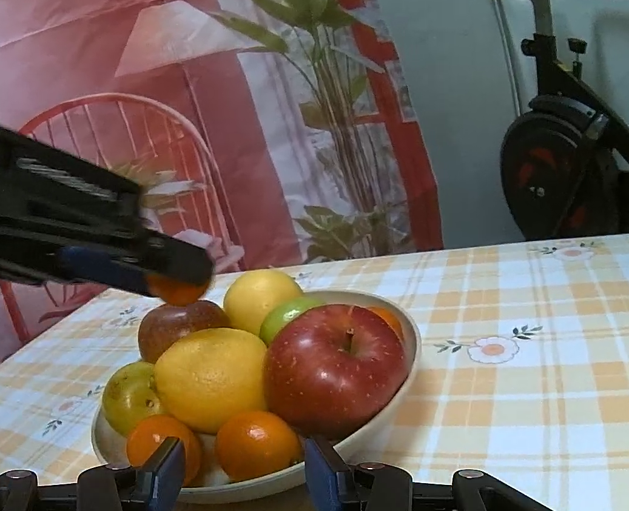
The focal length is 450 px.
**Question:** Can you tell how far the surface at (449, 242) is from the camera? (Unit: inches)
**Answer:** I'd estimate 60.1in.

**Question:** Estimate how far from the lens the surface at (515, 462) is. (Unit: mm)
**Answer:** The surface at (515, 462) sits about 166mm away.

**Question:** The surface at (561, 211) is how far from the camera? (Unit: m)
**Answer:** Looks like 1.183m.

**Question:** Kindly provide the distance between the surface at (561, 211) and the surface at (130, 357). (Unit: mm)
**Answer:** Around 1225mm.

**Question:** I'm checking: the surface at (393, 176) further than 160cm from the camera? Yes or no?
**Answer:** No

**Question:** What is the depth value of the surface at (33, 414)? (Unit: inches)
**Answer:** 12.4in from the camera.

